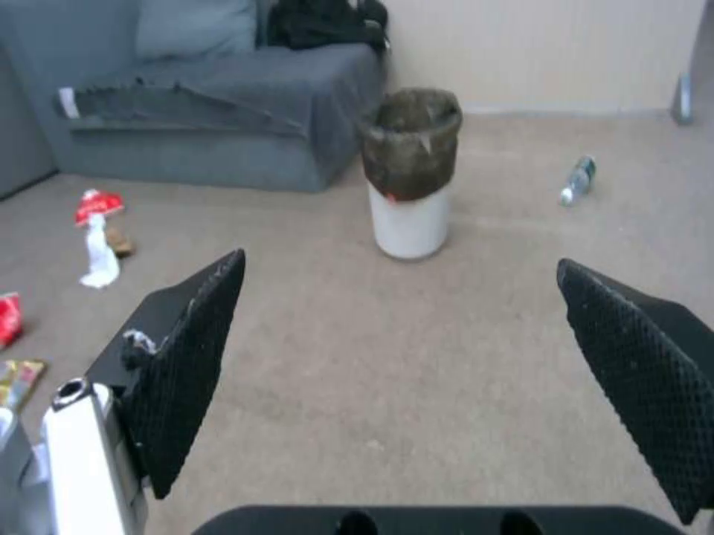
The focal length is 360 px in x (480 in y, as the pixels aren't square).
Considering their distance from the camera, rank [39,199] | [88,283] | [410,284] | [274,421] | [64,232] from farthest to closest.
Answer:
[39,199], [64,232], [88,283], [410,284], [274,421]

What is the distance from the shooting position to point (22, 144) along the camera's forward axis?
5.346 ft

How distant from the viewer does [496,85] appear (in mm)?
1628

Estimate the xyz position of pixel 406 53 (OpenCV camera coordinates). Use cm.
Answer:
(22.7, -77.8, 169.7)

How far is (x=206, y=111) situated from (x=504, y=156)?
41.67 inches

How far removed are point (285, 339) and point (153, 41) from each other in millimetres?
1530

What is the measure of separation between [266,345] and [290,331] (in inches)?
2.17

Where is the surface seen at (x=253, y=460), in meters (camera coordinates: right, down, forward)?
(-0.170, 0.226, 0.595)

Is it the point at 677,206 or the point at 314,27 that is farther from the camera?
the point at 314,27

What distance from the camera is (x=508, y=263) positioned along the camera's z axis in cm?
88.2

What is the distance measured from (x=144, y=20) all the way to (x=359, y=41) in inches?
41.97

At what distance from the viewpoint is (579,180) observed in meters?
1.050

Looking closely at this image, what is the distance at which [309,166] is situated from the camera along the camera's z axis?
4.056 feet

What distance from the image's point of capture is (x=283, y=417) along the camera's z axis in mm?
647

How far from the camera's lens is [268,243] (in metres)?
1.073

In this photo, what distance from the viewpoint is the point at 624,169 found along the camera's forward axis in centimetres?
115.2

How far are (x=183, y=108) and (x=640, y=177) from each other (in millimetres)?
1501

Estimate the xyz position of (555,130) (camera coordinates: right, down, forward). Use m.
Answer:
(0.783, -0.433, 1.444)

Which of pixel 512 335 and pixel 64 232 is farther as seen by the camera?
pixel 64 232

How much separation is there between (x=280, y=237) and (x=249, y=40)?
916 mm

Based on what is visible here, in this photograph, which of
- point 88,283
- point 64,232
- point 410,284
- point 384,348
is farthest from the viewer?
point 64,232

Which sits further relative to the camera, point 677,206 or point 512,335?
point 677,206

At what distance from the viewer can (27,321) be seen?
0.937 m
